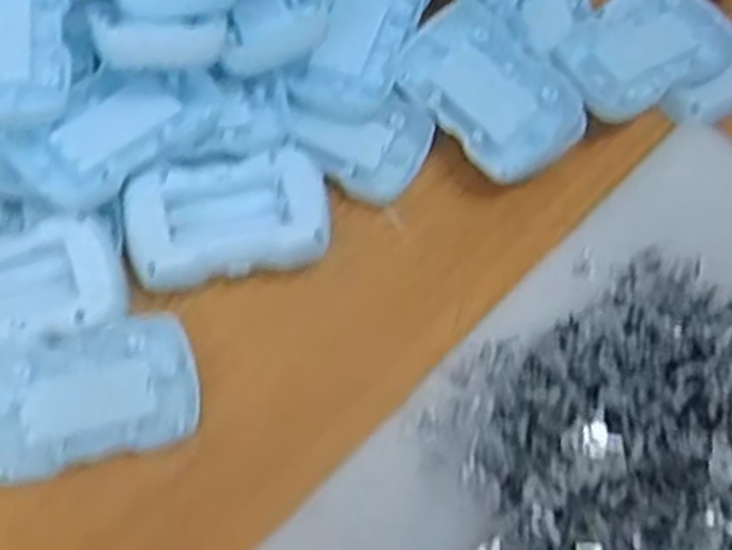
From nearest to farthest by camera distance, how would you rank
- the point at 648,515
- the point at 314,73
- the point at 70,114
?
the point at 648,515 → the point at 70,114 → the point at 314,73

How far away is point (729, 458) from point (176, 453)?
0.23 meters

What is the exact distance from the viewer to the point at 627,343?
416 millimetres

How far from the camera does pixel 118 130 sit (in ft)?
1.39

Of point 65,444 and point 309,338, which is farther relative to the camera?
point 309,338

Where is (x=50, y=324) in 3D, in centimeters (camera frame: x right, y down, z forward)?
(-13.1, 2.1, 41.0)

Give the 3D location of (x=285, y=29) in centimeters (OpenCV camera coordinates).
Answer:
(-3.7, -11.1, 44.9)

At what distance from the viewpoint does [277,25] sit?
45.2 centimetres

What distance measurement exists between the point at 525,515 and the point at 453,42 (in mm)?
232

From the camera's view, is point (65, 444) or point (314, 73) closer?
point (65, 444)

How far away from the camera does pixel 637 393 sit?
0.39 metres

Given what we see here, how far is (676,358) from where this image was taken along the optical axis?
408mm

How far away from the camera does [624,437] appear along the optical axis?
0.38 meters

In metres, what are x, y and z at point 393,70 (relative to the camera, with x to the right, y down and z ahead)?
(0.013, -0.100, 0.481)

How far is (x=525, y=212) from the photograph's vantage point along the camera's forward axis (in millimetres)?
484

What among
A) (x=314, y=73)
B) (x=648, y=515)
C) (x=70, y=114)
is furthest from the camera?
(x=314, y=73)

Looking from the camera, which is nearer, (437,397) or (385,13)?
(437,397)

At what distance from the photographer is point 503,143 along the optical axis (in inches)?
18.21

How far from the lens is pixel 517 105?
0.46 metres

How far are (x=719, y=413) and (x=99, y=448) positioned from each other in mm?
249

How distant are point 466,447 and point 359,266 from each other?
10.5 centimetres

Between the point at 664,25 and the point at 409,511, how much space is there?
0.29 meters

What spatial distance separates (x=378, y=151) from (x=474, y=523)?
7.19 inches
